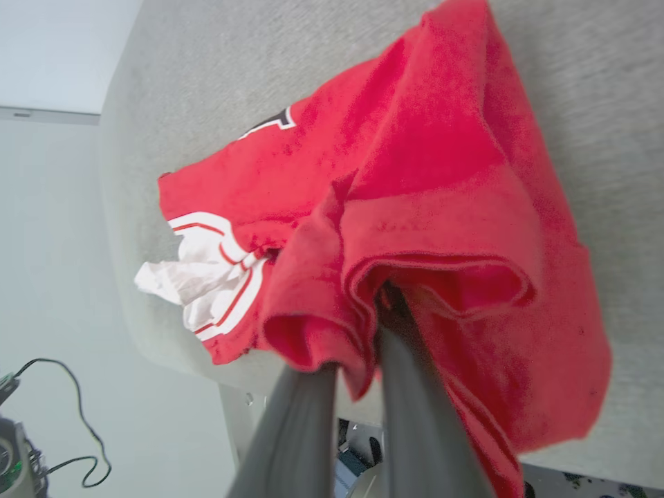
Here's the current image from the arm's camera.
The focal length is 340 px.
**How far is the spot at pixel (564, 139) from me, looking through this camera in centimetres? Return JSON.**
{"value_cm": 12}

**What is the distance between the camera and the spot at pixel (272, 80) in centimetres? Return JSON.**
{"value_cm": 23}

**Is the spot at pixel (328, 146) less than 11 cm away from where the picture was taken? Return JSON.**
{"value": false}

